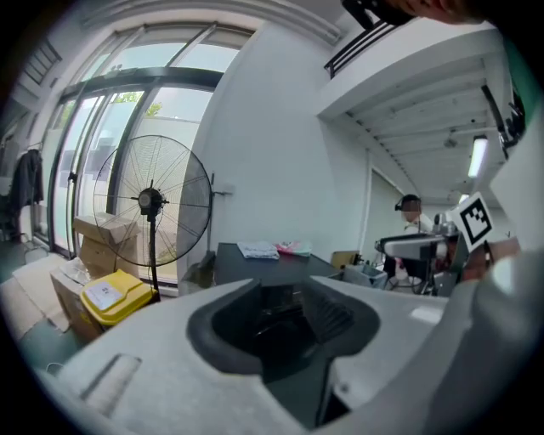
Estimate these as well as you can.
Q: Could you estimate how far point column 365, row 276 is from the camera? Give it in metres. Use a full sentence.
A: From the lens, point column 365, row 276 is about 1.23 metres away.
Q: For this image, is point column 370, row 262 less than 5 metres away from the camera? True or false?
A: true
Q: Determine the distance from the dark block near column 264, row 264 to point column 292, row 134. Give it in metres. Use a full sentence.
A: The real-world distance between the dark block near column 264, row 264 and point column 292, row 134 is approximately 1.24 metres.
